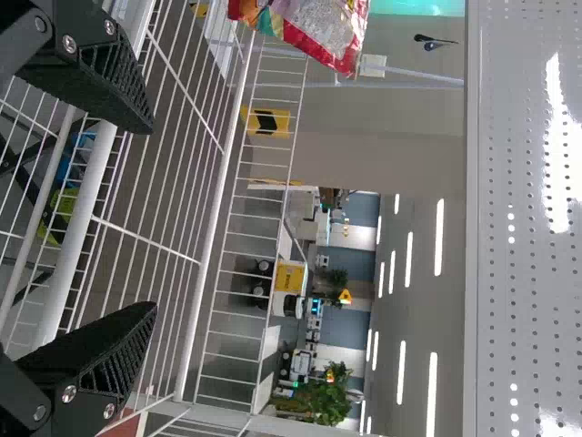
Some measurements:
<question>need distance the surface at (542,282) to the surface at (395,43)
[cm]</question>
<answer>Approx. 161.2 cm</answer>
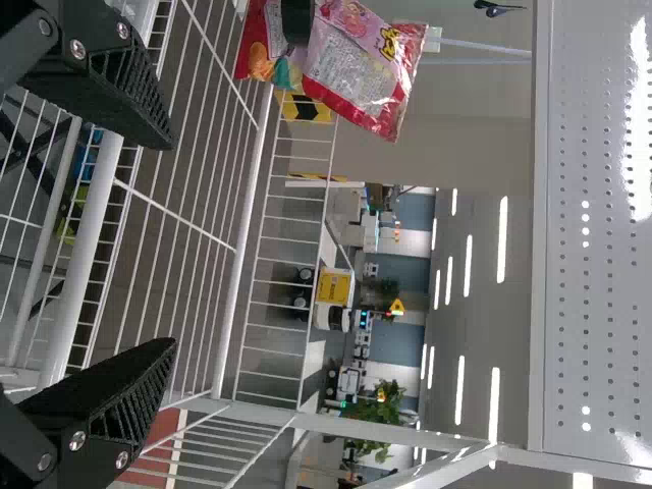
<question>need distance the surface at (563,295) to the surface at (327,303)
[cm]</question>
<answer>Approx. 434.7 cm</answer>
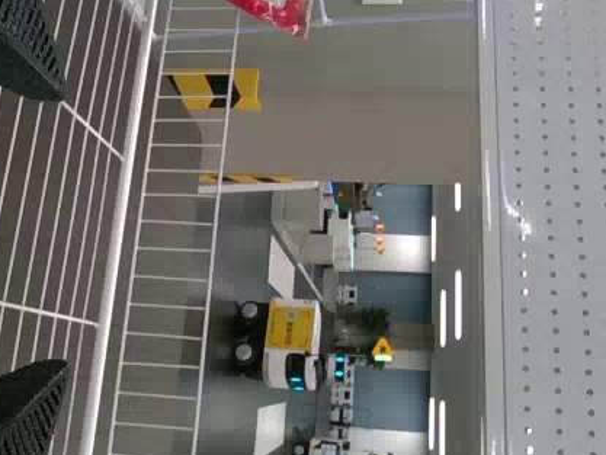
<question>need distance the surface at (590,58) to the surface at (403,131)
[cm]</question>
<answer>Approx. 138.3 cm</answer>
